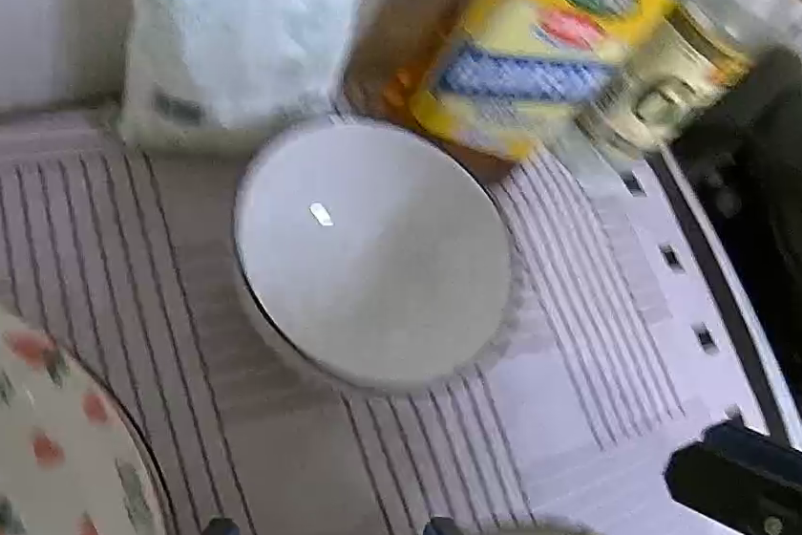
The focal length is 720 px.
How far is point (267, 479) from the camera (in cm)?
29.5
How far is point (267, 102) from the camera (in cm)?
29.3
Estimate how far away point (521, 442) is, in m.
0.340
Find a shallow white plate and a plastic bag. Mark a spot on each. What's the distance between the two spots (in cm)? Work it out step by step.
Shallow white plate: pixel (371, 251), depth ≈ 32.9 cm
Plastic bag: pixel (244, 5), depth ≈ 25.1 cm
Offset in the image plane ≈ 10.1 cm
Depth offset = 32.9 − 25.1 = 7.8 cm
Straight-line distance = √(offset in the image plane² + depth offset²) = √(10.1² + 7.8²) = 12.8 cm
